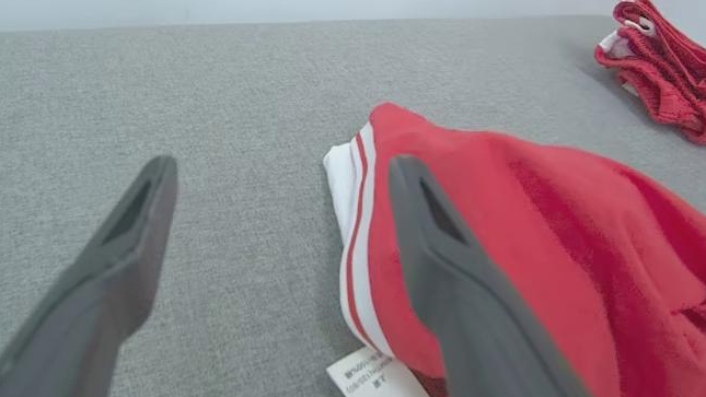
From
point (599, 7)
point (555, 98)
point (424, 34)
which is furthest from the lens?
point (599, 7)

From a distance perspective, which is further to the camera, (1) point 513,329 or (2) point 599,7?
(2) point 599,7

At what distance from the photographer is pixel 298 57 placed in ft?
1.207

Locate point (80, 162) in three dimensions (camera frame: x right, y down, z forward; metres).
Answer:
(-0.129, -0.016, 0.240)

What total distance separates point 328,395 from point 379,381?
0.061 ft

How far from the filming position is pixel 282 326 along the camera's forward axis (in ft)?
0.702

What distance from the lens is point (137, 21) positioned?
19.70 inches

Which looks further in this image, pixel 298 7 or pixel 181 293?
pixel 298 7

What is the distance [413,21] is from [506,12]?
1.043 feet

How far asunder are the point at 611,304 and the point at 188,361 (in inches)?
5.53

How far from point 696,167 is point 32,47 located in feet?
1.473

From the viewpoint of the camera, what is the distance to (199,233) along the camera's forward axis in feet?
0.756

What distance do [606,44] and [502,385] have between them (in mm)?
449

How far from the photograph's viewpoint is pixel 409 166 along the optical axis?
0.326ft

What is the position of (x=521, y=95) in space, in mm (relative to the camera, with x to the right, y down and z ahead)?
(120, -75, 397)

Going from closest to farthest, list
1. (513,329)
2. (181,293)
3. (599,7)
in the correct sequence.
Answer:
1. (513,329)
2. (181,293)
3. (599,7)

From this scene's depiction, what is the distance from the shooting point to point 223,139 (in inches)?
10.90

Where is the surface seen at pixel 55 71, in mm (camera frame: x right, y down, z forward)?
(-176, -74, 289)

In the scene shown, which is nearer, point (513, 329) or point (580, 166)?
point (513, 329)

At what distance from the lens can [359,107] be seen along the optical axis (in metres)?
0.332

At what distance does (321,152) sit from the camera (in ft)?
0.948

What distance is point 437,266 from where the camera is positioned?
0.082 metres

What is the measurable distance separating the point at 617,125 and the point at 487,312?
374 millimetres
